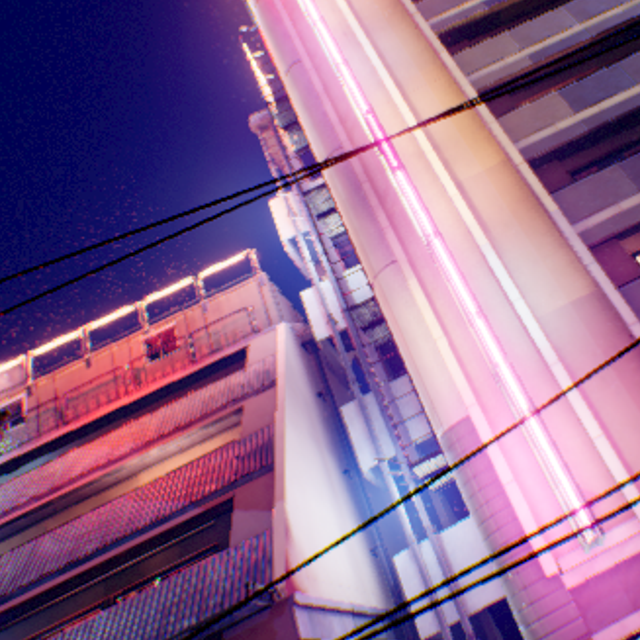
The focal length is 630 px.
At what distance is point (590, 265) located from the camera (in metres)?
13.7

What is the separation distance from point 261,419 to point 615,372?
966 cm

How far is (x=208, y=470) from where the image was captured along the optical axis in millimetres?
17473

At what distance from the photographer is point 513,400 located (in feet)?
38.4

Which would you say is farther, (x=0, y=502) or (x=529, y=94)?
(x=0, y=502)

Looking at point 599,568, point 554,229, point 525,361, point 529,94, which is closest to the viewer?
point 599,568

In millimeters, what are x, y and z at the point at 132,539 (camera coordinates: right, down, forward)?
(-4191, 4997, 16850)

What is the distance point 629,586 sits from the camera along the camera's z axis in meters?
11.3

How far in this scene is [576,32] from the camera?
17.0 m

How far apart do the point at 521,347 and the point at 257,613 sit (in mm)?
7376

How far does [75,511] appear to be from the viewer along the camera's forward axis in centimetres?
2155

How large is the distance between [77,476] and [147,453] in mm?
2235

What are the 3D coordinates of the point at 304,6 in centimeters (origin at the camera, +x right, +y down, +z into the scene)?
(-47, -1001, 1920)

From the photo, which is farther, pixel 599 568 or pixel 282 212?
pixel 282 212

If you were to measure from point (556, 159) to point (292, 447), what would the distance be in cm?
1076

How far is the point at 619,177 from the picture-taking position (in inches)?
569

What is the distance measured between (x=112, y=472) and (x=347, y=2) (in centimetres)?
1696

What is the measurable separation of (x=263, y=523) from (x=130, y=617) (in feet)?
9.75

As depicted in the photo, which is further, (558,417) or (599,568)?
(558,417)

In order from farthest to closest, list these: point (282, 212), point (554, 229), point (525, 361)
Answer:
point (282, 212)
point (554, 229)
point (525, 361)

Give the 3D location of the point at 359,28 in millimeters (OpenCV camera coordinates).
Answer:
(1322, -9827, 20011)

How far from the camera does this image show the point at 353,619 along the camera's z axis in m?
15.6

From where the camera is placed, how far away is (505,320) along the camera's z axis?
14227 mm
